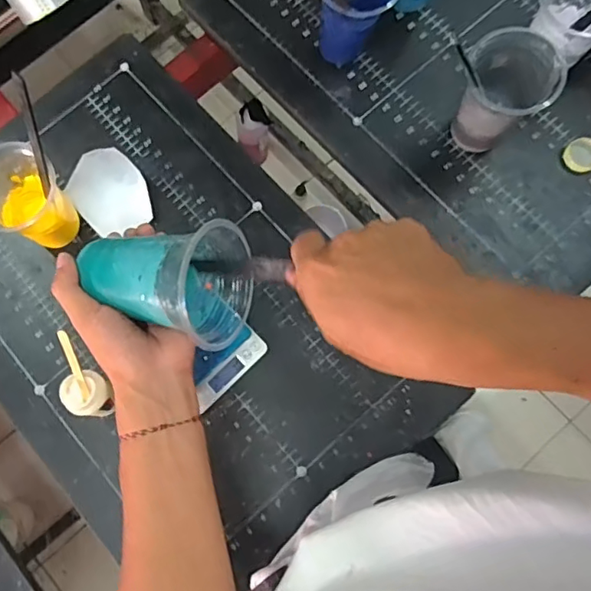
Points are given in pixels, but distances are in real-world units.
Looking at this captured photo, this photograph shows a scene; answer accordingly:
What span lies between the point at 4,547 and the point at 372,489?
1.254 feet

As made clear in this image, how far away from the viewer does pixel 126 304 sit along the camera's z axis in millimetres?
379

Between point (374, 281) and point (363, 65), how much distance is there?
45.3 centimetres

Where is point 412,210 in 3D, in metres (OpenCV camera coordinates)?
(0.132, -0.098, 0.650)

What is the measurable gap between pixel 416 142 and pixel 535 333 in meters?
0.409

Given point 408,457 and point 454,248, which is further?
point 454,248

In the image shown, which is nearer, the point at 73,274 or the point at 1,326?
the point at 73,274

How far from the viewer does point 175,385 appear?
0.384 meters

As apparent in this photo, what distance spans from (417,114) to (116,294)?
441 mm

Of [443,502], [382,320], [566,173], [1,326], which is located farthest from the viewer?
[566,173]

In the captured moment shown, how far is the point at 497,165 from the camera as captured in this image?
653mm

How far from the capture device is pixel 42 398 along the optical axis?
56.6 centimetres

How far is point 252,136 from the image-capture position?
4.470ft

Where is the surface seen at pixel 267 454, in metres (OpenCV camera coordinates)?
(-0.030, 0.165, 0.566)

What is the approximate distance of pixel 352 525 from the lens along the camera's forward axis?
380mm

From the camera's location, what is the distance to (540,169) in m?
0.647

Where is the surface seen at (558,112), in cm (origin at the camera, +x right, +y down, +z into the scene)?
(29.3, -20.7, 66.1)

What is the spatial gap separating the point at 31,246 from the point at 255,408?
31.5cm

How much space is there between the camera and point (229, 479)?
559mm

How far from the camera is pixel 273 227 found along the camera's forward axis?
0.622 meters

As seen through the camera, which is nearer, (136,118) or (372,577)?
(372,577)

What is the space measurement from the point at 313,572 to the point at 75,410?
269 mm

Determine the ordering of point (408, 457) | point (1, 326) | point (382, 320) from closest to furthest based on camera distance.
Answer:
1. point (382, 320)
2. point (408, 457)
3. point (1, 326)
